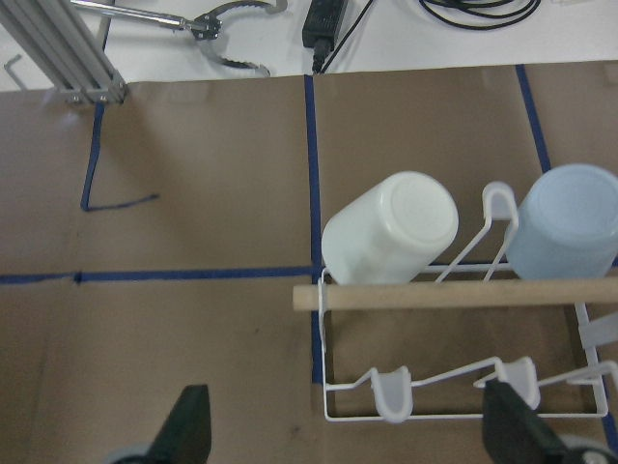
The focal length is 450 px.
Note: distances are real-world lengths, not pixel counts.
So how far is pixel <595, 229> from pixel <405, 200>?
roughly 11.7 cm
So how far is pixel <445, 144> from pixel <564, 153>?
roughly 11.9 cm
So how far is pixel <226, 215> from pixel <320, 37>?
roughly 29.7 cm
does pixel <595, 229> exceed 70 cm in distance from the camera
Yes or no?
no
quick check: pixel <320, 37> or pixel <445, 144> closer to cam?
pixel <445, 144>
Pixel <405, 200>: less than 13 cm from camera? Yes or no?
no
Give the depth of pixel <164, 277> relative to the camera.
roughly 43.5 cm
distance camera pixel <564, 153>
roughly 45.8 cm
